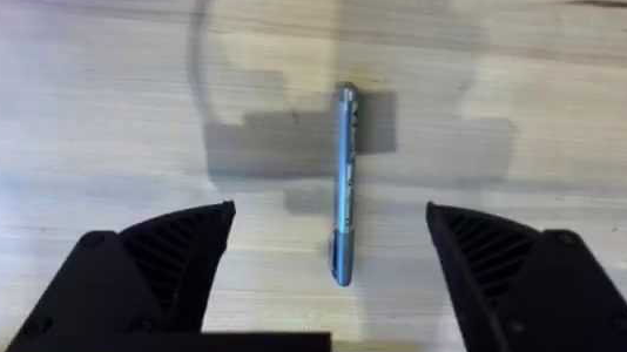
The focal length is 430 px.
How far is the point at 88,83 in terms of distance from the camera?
24.8 centimetres

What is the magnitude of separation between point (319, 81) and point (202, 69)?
0.067 m

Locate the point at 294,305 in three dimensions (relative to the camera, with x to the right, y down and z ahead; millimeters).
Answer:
(-15, 98, 326)

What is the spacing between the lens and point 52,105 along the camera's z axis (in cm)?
25.3

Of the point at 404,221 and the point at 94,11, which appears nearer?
the point at 94,11

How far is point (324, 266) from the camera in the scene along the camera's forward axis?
0.310m

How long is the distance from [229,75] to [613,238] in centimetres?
29.2

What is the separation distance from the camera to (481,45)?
245 mm

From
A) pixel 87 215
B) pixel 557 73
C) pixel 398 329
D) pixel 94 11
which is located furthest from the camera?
pixel 398 329

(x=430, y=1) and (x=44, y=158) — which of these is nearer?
(x=430, y=1)

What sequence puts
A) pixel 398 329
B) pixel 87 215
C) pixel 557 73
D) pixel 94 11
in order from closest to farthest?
pixel 94 11 → pixel 557 73 → pixel 87 215 → pixel 398 329

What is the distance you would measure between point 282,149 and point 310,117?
0.027 metres

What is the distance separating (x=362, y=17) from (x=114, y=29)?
0.135 m

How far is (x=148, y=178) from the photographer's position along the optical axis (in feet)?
0.902

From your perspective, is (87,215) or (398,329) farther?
(398,329)

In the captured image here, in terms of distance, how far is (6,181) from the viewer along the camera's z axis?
0.273m

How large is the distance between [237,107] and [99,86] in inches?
3.09

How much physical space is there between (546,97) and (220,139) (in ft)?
0.661

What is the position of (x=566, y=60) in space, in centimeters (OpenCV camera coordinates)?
(15.0, -6.8, 24.9)

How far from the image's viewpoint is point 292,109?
0.847ft

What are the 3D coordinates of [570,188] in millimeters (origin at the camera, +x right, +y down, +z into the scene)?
(174, 8, 287)

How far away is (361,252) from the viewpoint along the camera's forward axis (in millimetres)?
306

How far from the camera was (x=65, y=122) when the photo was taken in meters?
0.257
